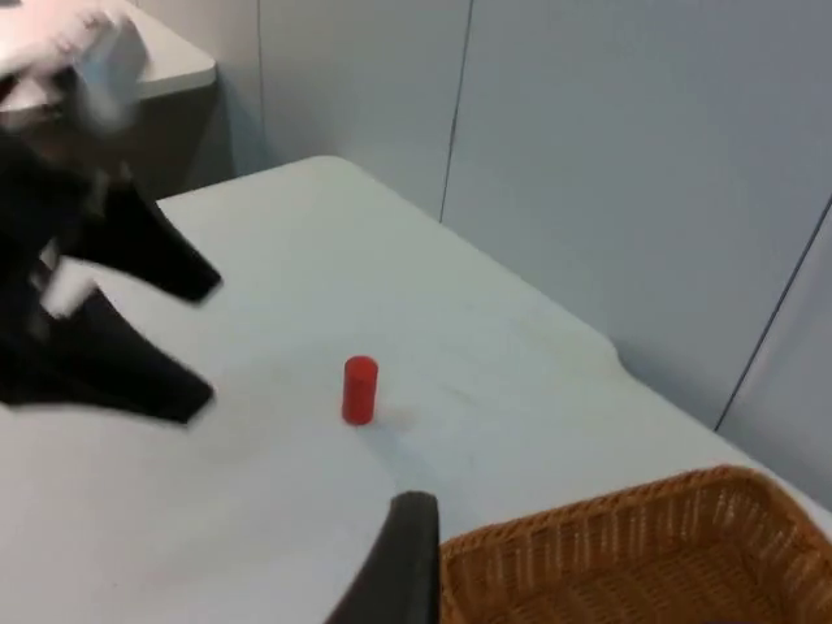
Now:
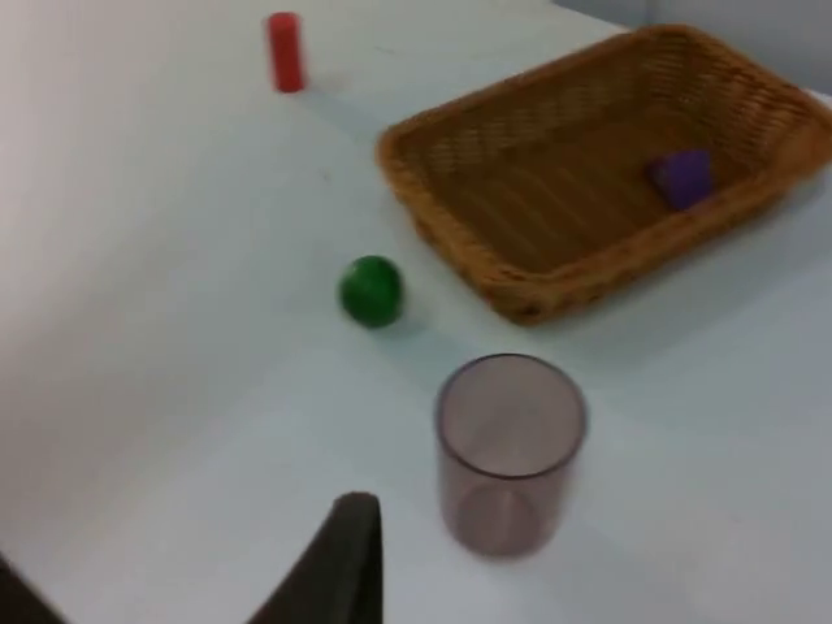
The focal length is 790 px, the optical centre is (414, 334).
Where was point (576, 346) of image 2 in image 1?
out of view
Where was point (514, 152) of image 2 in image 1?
[571, 572]
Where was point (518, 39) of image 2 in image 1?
[592, 412]
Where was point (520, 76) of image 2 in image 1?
[591, 502]
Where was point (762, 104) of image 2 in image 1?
out of view
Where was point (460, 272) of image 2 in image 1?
out of view
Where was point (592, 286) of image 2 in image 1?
out of view
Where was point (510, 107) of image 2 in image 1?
[575, 533]
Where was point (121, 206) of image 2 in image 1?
[164, 539]
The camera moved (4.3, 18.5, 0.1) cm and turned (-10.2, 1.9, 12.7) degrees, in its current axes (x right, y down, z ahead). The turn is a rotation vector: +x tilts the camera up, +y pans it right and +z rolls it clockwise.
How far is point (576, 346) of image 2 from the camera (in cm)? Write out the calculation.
Same point in image 1: out of view, so can't triangulate
Estimated depth ~ 51.1 cm
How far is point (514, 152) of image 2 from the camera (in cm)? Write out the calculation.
Same point in image 1: (571, 572)
Lens distortion: small
With the camera's turn undone = (571, 572) rotated by (10.2, -1.9, -12.7) degrees = (571, 390)
Disparity in y = 390 - 152 = 238 px
Pixels from centre = 390 - 334 = 56 px
Depth = (focal length * move down - pixels from centre * move ahead) / disparity = (790 * 18.5 - 56 * 0.1) / 238 = (14615 - 5.6) / 238 = 14609.4 / 238 = 61.4 cm
